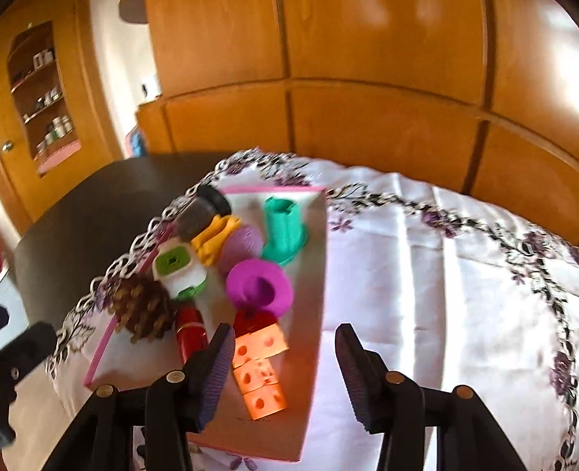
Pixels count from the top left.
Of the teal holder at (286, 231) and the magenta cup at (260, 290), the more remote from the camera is the teal holder.
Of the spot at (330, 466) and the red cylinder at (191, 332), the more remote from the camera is the red cylinder at (191, 332).
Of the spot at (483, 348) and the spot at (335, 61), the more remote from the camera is the spot at (335, 61).
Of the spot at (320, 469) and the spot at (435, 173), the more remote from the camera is the spot at (435, 173).
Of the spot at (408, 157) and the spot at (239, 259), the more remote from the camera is the spot at (408, 157).
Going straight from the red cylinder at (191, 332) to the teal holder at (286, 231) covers 13 cm.
